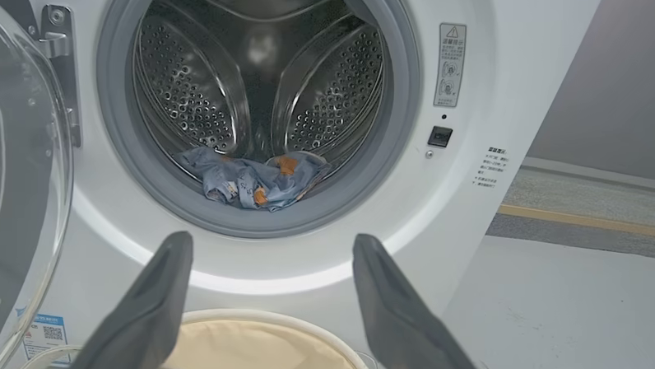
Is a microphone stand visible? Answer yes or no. no
I'd like the distance from the camera to the point at (239,285). Measure in metres. Tell me briefly. Roughly 0.530 meters from the viewpoint.
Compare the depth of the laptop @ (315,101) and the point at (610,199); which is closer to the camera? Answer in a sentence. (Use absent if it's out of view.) absent
how far is the point at (532,85) from the point at (348,206) in real life
Measure in metres. Answer in a sentence. It comes to 0.230 meters.
Please determine how far apart the point at (508,366) and the white washing machine @ (500,37) are. Measure in metres. Tell me briefly. (Use absent if it's out of view.) Around 0.681 meters.
